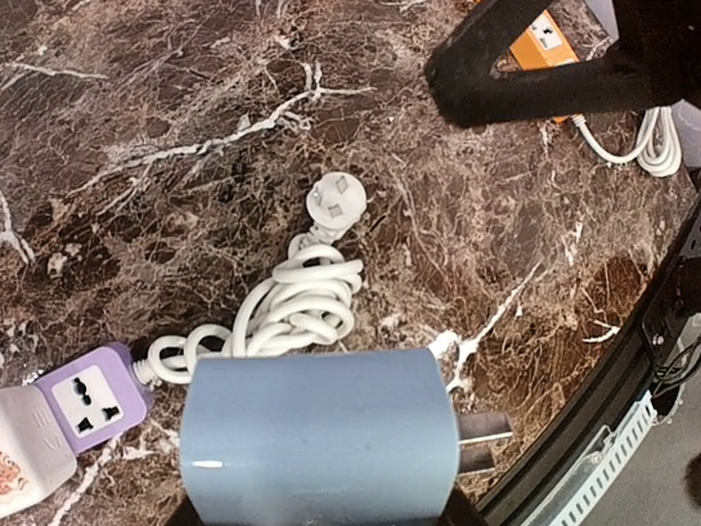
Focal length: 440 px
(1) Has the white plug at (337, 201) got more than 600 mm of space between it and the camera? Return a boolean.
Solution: False
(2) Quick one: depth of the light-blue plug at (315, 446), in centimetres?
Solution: 6.1
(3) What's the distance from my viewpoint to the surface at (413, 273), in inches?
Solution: 12.3
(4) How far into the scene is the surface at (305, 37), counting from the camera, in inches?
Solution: 12.0
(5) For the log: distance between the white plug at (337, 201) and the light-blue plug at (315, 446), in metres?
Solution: 0.202
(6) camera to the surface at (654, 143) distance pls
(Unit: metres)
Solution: 0.402
